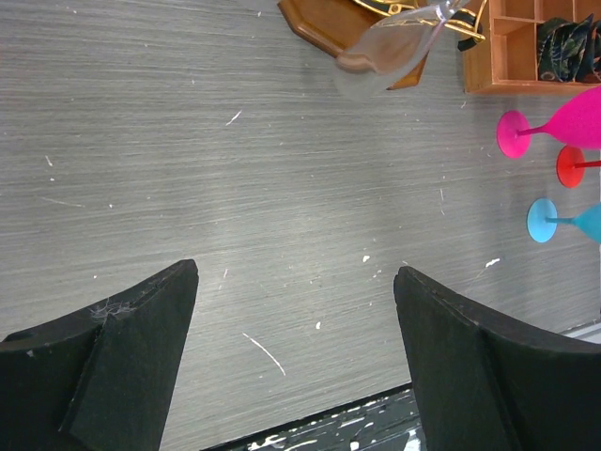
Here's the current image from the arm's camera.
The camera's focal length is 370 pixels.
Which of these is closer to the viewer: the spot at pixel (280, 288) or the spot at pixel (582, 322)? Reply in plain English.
Between the spot at pixel (280, 288) and the spot at pixel (582, 322), the lens is nearest to the spot at pixel (280, 288).
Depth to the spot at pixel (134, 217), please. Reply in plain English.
The distance between the lens and the spot at pixel (134, 217) is 37.9 cm.
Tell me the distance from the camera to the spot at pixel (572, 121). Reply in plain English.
The scene depth at the spot at pixel (572, 121) is 46.9 cm.
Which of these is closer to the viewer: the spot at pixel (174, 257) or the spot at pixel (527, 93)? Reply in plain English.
Of the spot at pixel (174, 257) and the spot at pixel (527, 93), the one in front from the camera's view is the spot at pixel (174, 257).
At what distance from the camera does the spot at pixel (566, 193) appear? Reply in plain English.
From the look of it, the spot at pixel (566, 193) is 63.8 cm from the camera.
